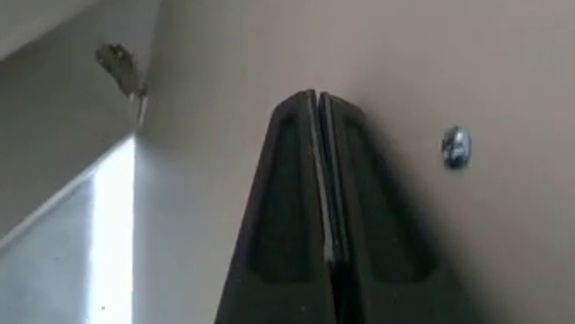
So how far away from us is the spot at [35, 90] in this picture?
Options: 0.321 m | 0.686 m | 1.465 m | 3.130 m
0.686 m
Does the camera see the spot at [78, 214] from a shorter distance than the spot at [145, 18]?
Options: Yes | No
No
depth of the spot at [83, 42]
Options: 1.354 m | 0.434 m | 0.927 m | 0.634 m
0.634 m
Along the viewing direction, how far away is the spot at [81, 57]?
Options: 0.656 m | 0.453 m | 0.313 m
0.656 m
